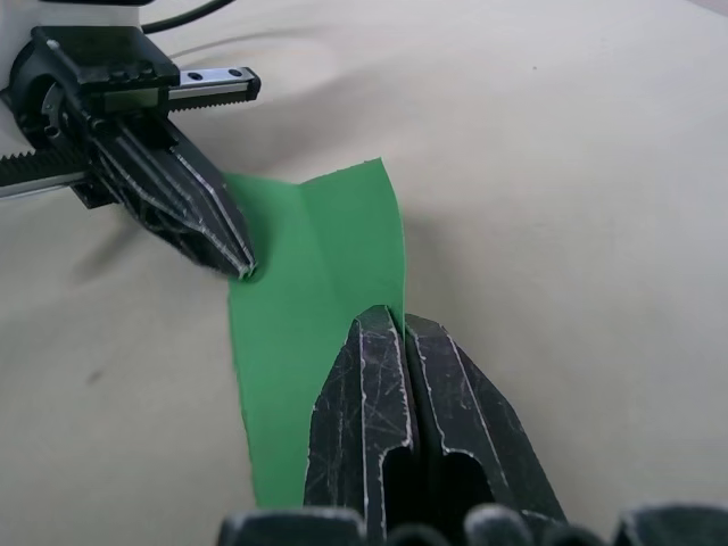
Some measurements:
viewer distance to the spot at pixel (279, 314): 131 millimetres.
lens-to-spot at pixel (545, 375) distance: 111 millimetres.
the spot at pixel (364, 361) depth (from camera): 72 millimetres.
